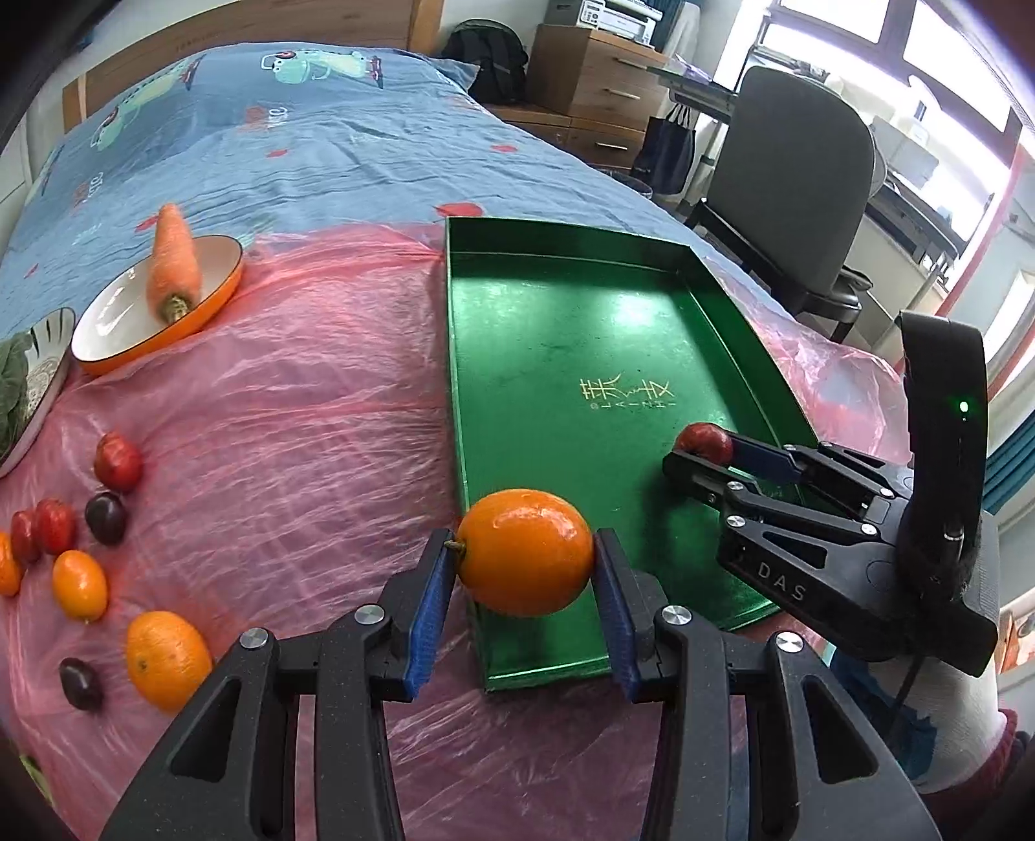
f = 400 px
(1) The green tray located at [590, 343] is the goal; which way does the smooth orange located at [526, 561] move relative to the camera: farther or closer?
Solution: farther
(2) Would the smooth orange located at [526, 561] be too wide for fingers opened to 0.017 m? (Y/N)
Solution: Y
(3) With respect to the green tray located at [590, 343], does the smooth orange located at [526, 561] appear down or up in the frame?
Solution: down
